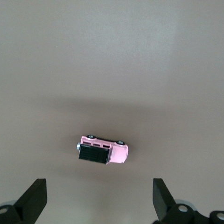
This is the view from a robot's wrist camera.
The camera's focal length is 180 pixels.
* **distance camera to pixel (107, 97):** 18.1 inches
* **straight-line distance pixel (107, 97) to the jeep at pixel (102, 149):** 5.2 inches
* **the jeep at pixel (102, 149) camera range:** 17.2 inches
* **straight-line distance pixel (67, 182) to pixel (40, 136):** 6.3 inches
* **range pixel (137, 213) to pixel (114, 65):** 17.3 inches
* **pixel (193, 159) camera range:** 19.3 inches
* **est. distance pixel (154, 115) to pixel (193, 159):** 6.6 inches
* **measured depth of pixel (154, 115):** 18.3 inches
